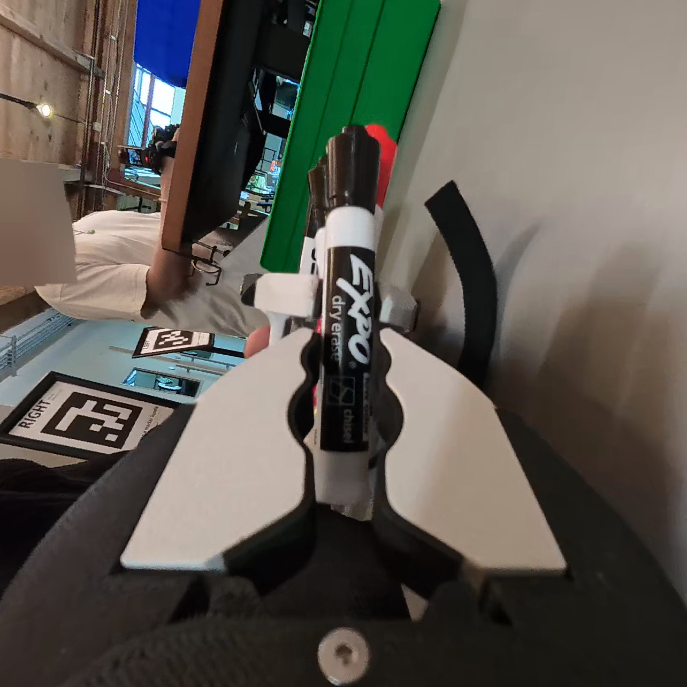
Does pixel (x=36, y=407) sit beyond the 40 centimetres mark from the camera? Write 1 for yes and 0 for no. 1
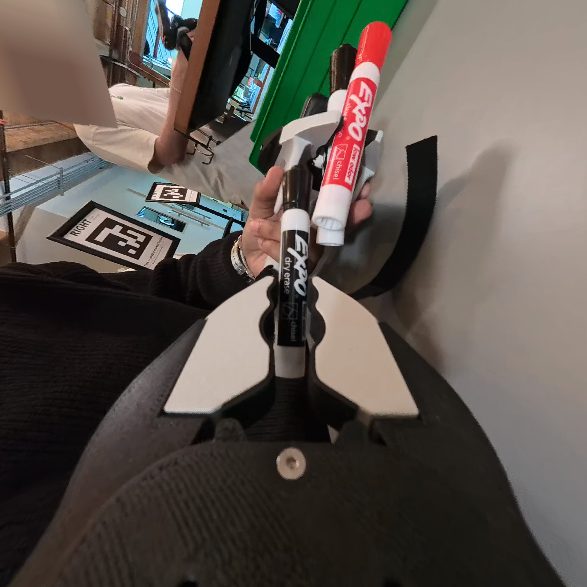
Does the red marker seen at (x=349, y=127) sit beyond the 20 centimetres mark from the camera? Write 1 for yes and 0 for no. 0
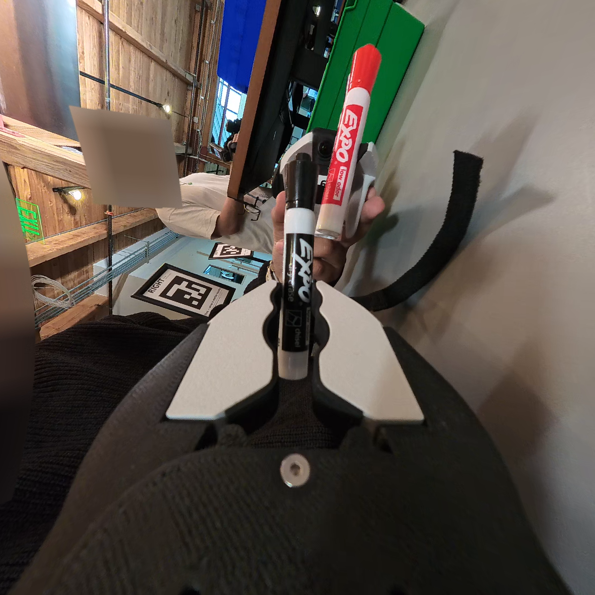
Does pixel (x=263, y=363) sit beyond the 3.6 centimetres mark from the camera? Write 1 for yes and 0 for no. 1
